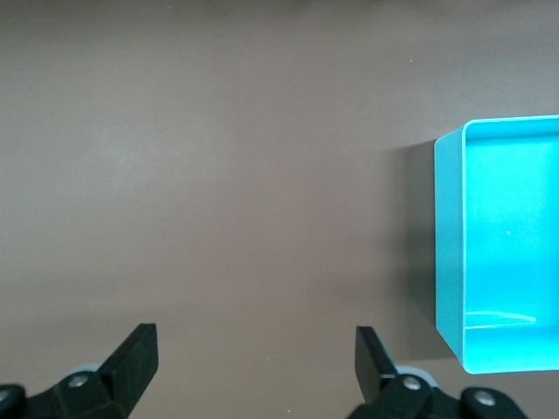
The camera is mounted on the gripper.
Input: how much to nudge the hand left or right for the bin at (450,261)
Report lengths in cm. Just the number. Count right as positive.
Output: 24.5
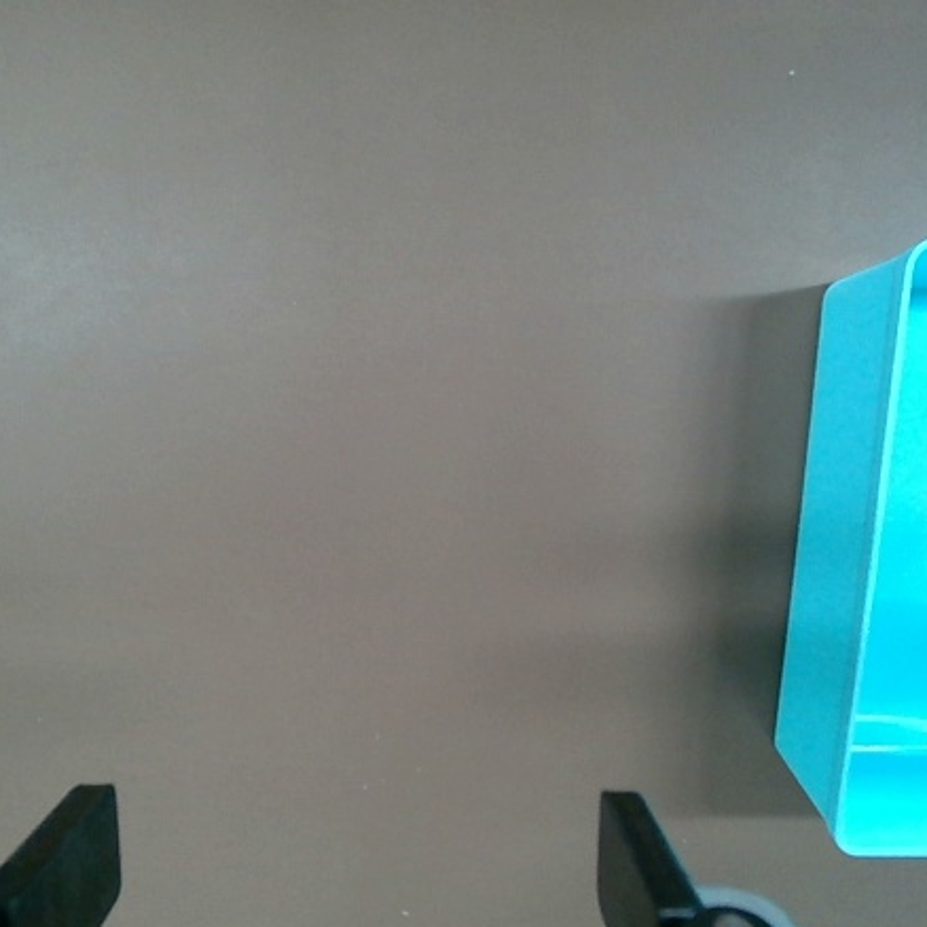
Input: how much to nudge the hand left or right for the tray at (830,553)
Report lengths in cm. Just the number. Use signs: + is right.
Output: 24.8
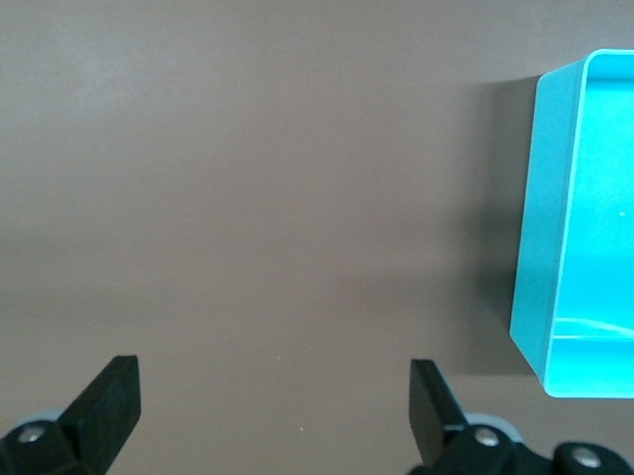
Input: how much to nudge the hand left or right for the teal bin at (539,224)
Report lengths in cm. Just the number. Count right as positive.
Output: 24.9
